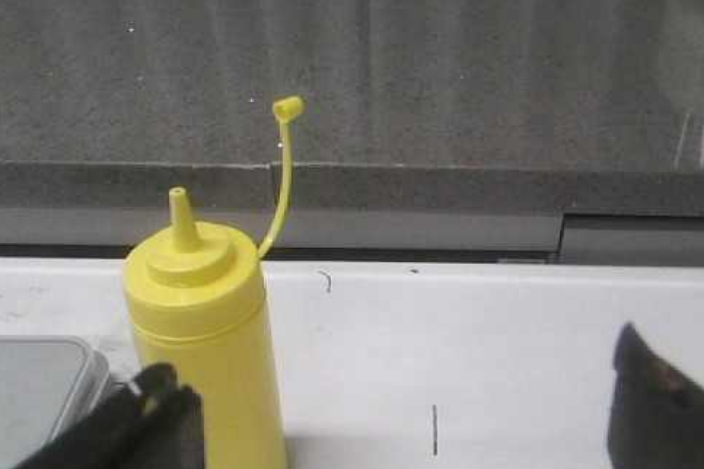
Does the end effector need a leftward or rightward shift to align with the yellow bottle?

left

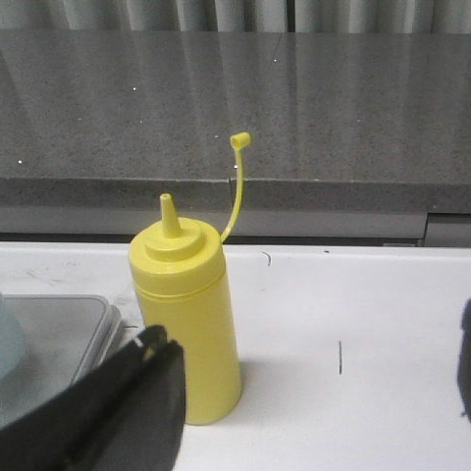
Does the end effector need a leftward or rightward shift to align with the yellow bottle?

left

